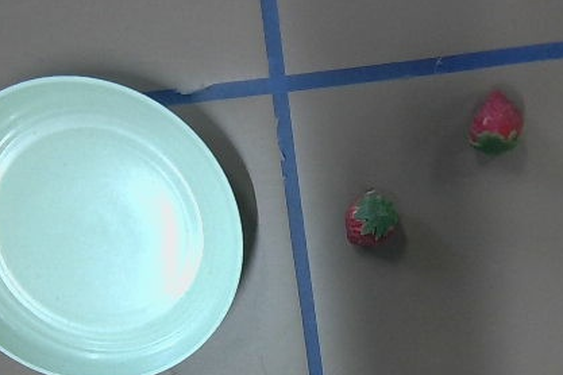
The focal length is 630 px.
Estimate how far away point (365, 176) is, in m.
0.406
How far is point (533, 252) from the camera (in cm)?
42.2
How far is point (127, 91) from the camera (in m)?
0.370
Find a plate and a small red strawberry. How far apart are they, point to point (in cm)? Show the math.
Plate: pixel (85, 240), depth ≈ 41.3 cm
Small red strawberry: pixel (497, 126), depth ≈ 36.9 cm
Offset in the image plane ≈ 26.6 cm
Depth offset = 41.3 − 36.9 = 4.4 cm
Straight-line distance = √(offset in the image plane² + depth offset²) = √(26.6² + 4.4²) = 27.0 cm
